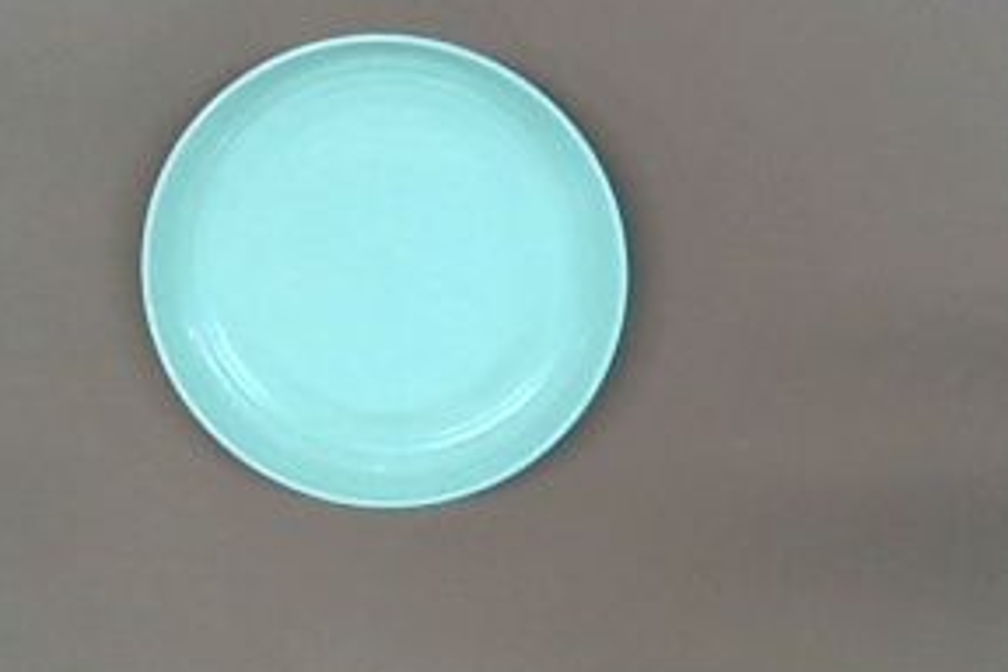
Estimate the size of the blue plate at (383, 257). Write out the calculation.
Physical span ≈ 19.7 cm
Edge pixels: (145, 271), (624, 271)
Span in pixels = 624 − 145 = 479 px
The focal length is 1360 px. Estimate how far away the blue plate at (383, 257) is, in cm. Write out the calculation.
Depth = focal length × physical span / span in pixels = 1360 × 19.7 / 479 = 55.9 cm
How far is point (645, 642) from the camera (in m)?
0.612
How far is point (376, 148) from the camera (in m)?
0.562
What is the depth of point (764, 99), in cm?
56.1
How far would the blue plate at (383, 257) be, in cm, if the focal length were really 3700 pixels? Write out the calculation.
Depth = focal length × physical span / span in pixels = 3700 × 19.7 / 479 = 152.2 cm
